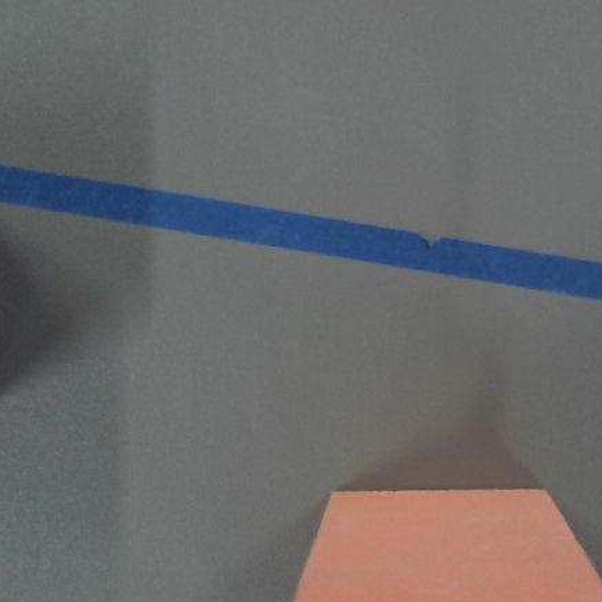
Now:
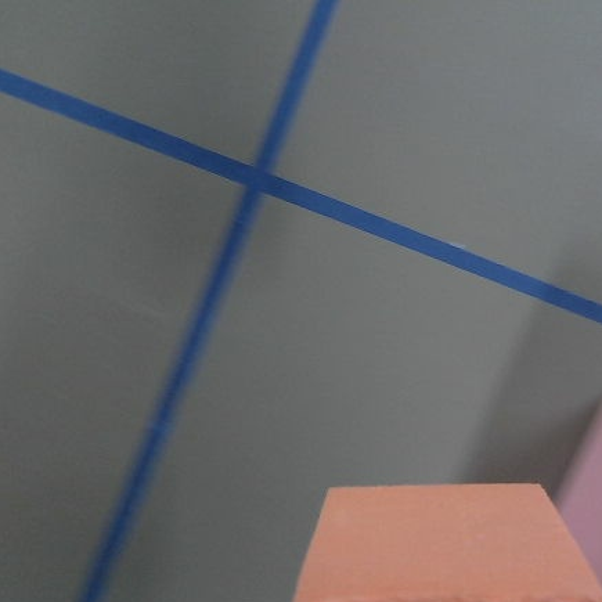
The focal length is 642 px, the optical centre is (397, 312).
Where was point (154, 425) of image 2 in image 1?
out of view
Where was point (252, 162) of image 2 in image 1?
out of view
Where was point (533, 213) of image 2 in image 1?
out of view
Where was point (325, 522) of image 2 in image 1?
moved
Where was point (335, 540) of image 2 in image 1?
moved
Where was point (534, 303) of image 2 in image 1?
out of view
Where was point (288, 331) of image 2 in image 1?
out of view
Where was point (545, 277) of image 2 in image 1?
out of view
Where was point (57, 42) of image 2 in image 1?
[532, 171]
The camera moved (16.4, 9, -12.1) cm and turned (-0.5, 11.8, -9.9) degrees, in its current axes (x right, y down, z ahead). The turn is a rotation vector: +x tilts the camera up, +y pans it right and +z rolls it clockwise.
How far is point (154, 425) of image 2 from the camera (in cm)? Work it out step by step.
Same point in image 1: out of view, so can't triangulate
Depth by eye ≈ 32.4 cm
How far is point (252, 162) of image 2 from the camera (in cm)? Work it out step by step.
Same point in image 1: out of view, so can't triangulate
Depth by eye ≈ 31.8 cm
